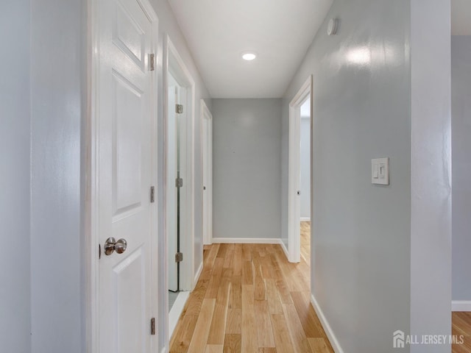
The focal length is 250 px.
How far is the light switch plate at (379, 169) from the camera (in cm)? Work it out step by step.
Opposite edges: (380, 158), (380, 184)
Physical size ~ 12.0 cm
Size in pixels = 184 - 158 = 26 px
Depth = focal length * physical size / size in pixels = 250 * 12.0 / 26 = 115.4 cm
